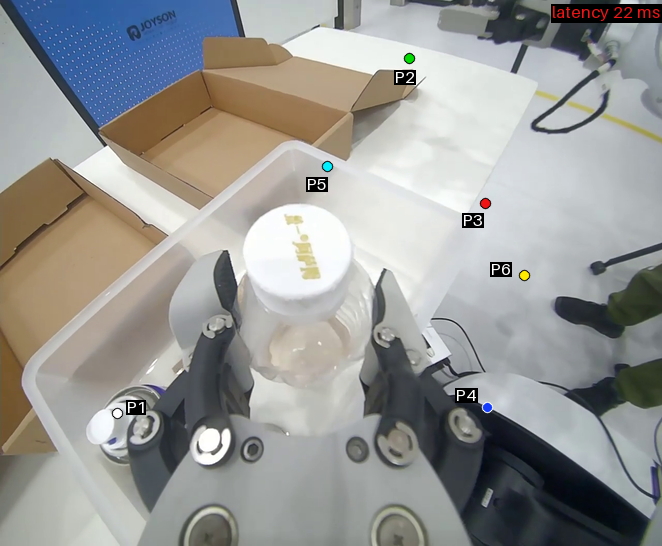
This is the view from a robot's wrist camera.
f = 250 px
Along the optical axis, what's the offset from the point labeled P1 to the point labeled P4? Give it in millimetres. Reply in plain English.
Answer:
The range offset of the point labeled P4 beyond the point labeled P1 is 424 mm.
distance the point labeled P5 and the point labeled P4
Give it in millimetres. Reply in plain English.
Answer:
The real-world distance between the point labeled P5 and the point labeled P4 is approximately 644 mm.
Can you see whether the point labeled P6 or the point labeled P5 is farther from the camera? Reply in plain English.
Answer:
Between the point labeled P5 and the point labeled P6, the one that lies farther from the camera is the point labeled P6.
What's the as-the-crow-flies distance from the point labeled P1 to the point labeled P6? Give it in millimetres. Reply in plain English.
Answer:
The actual distance between the point labeled P1 and the point labeled P6 is close to 1411 mm.
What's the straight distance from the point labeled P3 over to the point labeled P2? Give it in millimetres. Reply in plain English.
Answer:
The segment joining the point labeled P3 and the point labeled P2 has a length of 1033 mm.
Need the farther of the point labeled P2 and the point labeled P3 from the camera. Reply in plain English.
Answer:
Out of the point labeled P2 and the point labeled P3, the one further from the camera is the point labeled P3.
